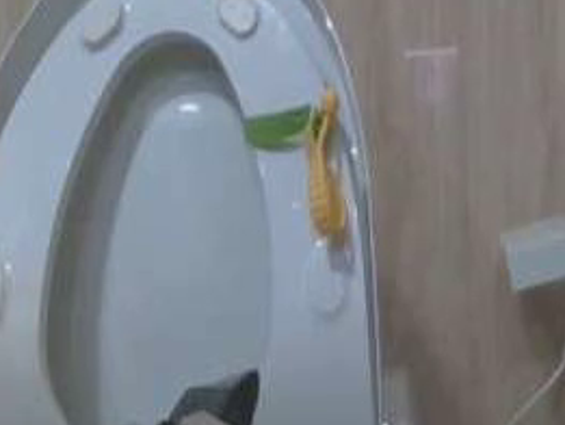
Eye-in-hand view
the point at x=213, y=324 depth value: 0.685 meters
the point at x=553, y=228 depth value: 0.841 meters
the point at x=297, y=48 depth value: 0.640 meters
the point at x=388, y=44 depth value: 0.930 meters
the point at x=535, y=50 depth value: 0.896 meters
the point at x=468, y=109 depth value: 0.920 meters
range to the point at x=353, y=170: 0.598 meters
